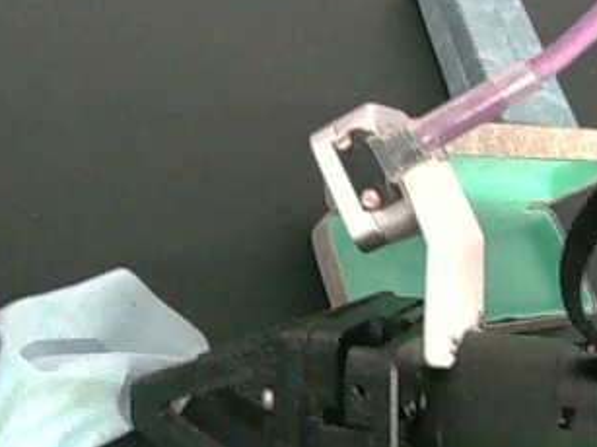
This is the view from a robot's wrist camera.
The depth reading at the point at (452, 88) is 46.5 centimetres.
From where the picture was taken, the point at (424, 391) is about 21.3 centimetres away.
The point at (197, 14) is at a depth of 40.0 centimetres.
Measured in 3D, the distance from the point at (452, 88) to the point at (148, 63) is 19.5 centimetres.
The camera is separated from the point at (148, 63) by 36.7 centimetres.
